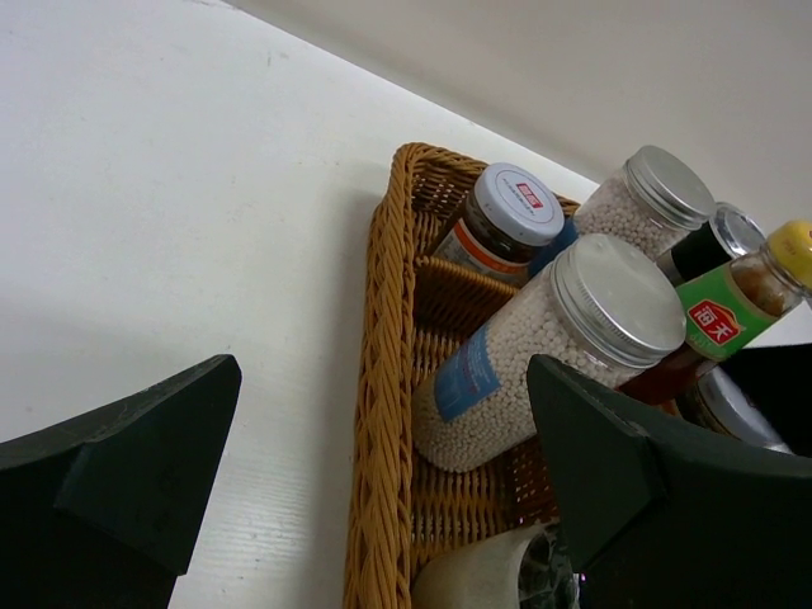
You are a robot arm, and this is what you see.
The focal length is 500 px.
Prompt: Is the blue label @ 466,381 still farther away than 8.9 cm along the line the tool tip is pointing? Return a boolean.
Response: false

Prompt: What distance along the pointing axis separates the jaws from the bead-filled jar @ 602,310? Roughly is fine. Tell me briefly.
Response: Close to 3 cm.

Prompt: How far to the side of the end effector does the tray @ 444,506 lie? Roughly is fine. Tell me briefly.
Response: Estimate: 3 cm right.

Prompt: I need to line up with the blue label @ 466,381. How far sideways? Roughly is fine. Tell me briefly.
Response: Maybe 4 cm right.

